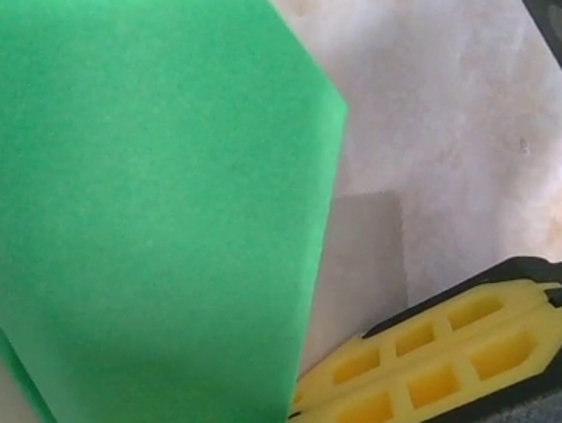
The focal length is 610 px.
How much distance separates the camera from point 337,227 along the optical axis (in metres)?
0.13

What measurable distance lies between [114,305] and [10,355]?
0.85 inches

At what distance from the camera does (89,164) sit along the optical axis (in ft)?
0.23

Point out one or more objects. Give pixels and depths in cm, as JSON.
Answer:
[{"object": "paper", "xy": [87, 143], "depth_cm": 7.0}]

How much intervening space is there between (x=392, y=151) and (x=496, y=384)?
0.217 ft

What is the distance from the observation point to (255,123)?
8.2 centimetres

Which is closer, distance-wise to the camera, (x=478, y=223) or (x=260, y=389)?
(x=260, y=389)

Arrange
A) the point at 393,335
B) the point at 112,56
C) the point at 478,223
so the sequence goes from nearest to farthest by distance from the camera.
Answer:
the point at 112,56, the point at 393,335, the point at 478,223

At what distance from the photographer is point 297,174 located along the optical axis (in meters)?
0.09

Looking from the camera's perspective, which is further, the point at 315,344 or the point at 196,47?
the point at 315,344

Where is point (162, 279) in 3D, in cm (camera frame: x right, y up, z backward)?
(-1.5, -0.9, -7.7)

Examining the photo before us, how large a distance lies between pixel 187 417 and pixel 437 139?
0.10 m

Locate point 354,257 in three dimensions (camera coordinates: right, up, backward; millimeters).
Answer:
(16, -10, -131)

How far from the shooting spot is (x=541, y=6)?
11.0 centimetres

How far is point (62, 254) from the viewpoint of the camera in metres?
0.07

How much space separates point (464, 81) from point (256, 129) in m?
0.09

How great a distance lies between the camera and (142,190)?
74mm

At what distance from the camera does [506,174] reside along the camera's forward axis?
17.1 cm
